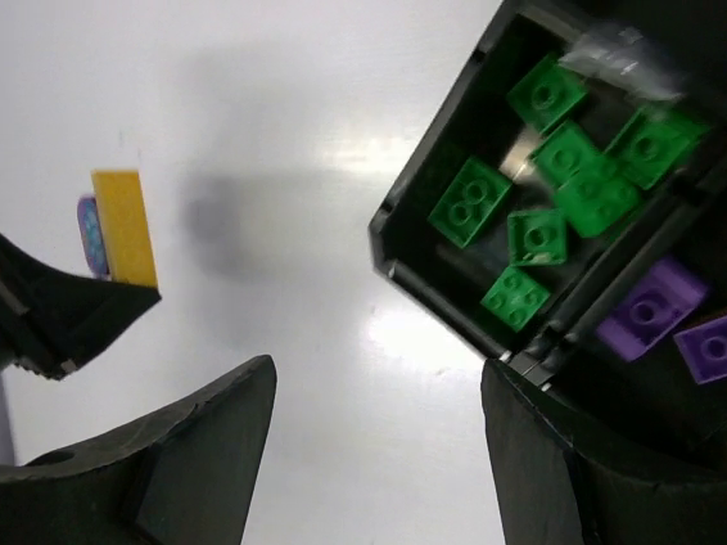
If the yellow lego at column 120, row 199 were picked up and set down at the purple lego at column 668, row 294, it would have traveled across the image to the right.
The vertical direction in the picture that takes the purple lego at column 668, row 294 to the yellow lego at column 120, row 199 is up.
